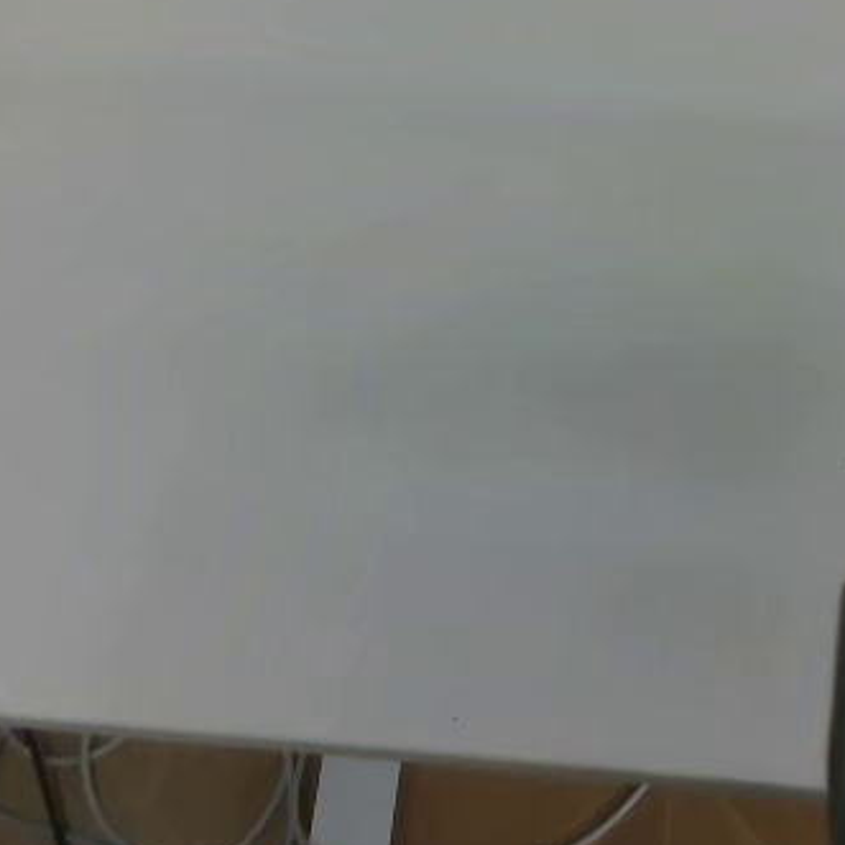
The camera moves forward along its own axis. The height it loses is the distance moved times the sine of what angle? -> About 66°
